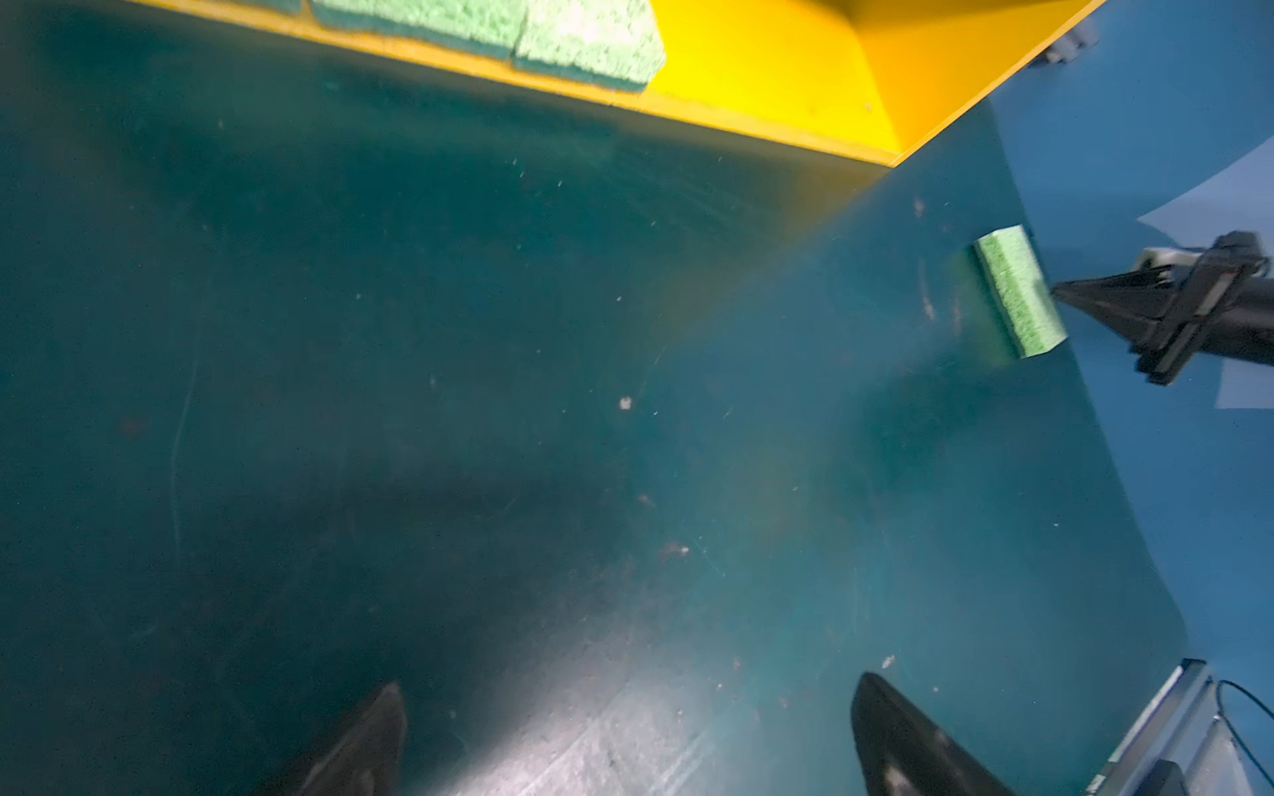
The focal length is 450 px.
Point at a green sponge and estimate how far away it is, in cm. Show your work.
Location: (1006, 253)
Edges: (996, 230), (1046, 351)
Apparent size = √((1046 - 996)² + (351 - 230)²) = 131 px
Actual size ≈ 11.3 cm
Depth = focal length · actual size / apparent size = 450 · 11.3 / 131 = 38.8 cm
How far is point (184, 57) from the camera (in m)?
0.136
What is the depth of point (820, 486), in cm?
23.5
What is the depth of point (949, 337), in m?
0.351
